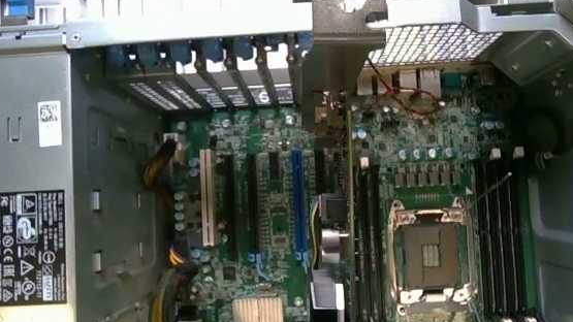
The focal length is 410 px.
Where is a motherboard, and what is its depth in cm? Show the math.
Location: (443, 287)
Edges: (189, 253), (529, 230)
Size in pixels = sqrt((529 - 189)^2 + (253 - 230)^2) = 341 px
Real size: about 30.6 cm
Depth = focal length * real size / size in pixels = 410 * 30.6 / 341 = 36.8 cm
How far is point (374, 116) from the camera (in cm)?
37.2
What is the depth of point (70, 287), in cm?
22.6
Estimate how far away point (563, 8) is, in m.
0.233
